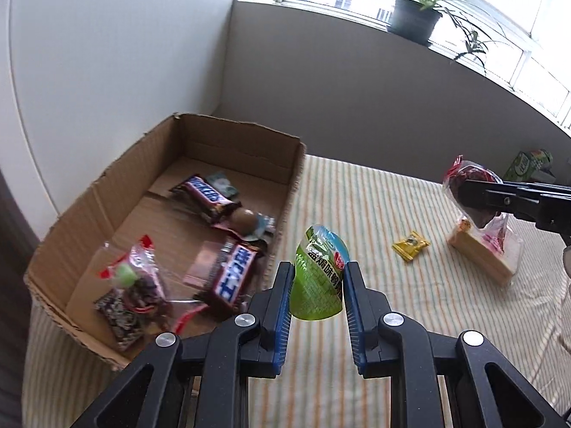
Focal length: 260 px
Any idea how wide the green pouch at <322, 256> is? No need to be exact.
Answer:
Approx. 2 centimetres
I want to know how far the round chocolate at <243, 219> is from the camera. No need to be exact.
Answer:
Approx. 23 centimetres
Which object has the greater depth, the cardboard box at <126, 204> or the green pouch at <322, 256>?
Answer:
The cardboard box
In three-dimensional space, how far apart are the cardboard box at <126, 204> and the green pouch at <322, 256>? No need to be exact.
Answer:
Approx. 22 centimetres
